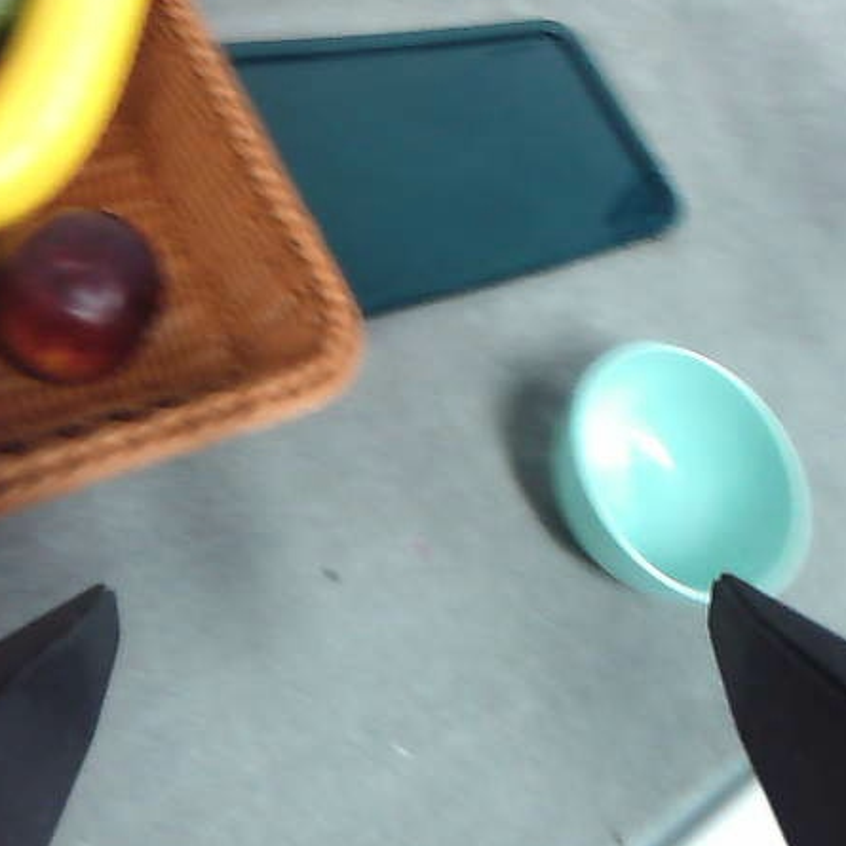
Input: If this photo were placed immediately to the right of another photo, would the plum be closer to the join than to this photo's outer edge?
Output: yes
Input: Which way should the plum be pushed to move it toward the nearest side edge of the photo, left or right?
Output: left
